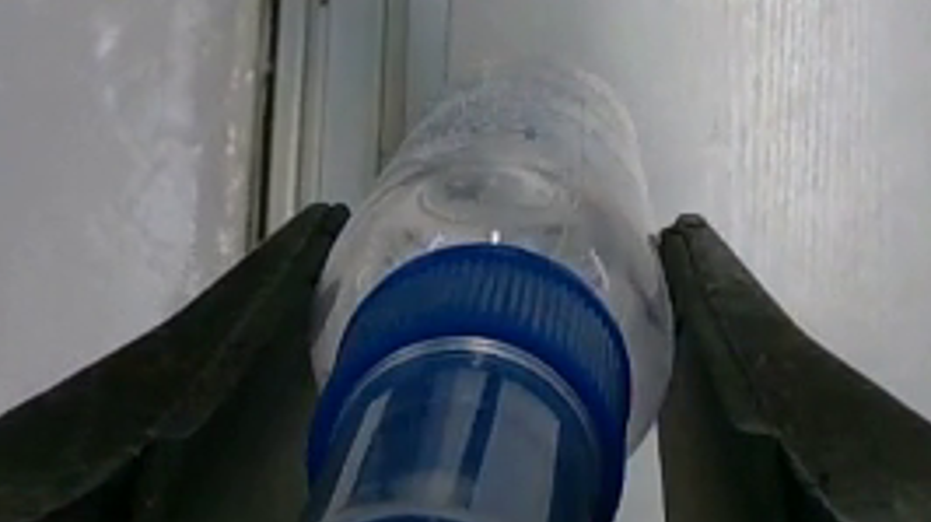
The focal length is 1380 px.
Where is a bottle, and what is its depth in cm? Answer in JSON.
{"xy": [491, 303], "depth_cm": 9.9}
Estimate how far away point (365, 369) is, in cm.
9.6
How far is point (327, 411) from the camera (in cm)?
9.6
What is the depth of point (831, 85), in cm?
47.2
